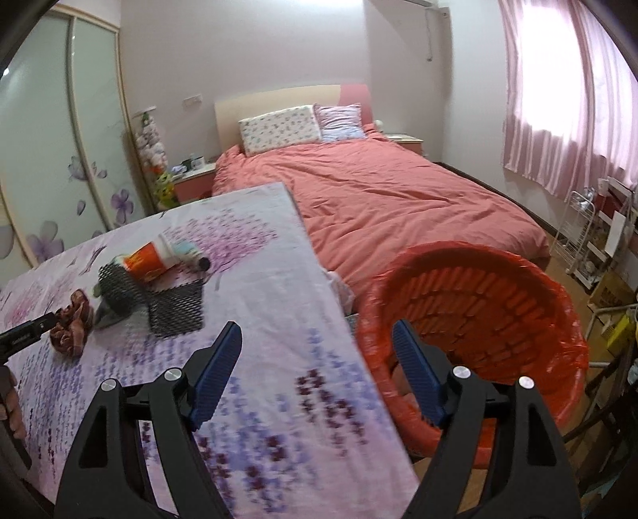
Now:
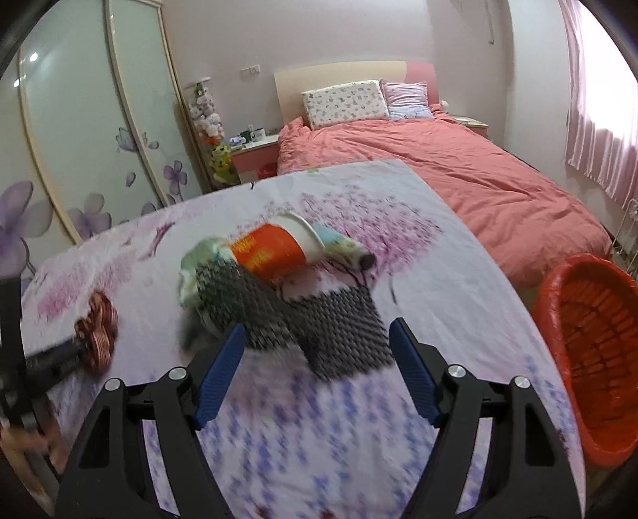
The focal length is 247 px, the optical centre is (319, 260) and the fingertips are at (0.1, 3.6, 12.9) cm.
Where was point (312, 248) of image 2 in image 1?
[166, 255]
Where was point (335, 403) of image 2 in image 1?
[163, 352]
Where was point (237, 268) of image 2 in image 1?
[121, 269]
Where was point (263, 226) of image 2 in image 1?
[147, 244]
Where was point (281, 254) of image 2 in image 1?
[147, 260]
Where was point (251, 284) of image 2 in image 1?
[129, 279]
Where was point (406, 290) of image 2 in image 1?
[228, 282]
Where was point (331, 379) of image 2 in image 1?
[165, 338]
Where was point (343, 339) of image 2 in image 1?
[177, 314]
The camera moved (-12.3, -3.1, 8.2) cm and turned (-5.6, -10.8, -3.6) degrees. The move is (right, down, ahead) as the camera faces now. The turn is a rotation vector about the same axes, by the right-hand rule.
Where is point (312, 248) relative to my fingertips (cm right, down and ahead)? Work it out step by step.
Match in image 1: (166, 255)
Lens distortion: too large to triangulate
Depth ≈ 19.6 cm
Right of the camera = (x − centre x) × depth ÷ focal length = (312 − 319) × 19.6 ÷ 247 = -0.6 cm
Down from the camera = (y − centre y) × depth ÷ focal length = (248 − 260) × 19.6 ÷ 247 = -1.0 cm
Offset = (right, down, depth) − fingertips = (-0.6, -1.0, 19.6) − (0.1, 3.6, 12.9) = (-0.7, -4.6, 6.7) cm
Would closing now pinch that exact spot? no
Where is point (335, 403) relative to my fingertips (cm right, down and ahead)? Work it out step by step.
Match in image 1: (163, 352)
Lens distortion: too large to triangulate
Depth ≈ 13.6 cm
Right of the camera ≈ 1.0 cm
Down from the camera ≈ 8.9 cm
Offset = (right, down, depth) − fingertips = (1.0, 8.9, 13.6) − (0.1, 3.6, 12.9) = (0.9, 5.3, 0.7) cm
Would closing now pinch that exact spot? no
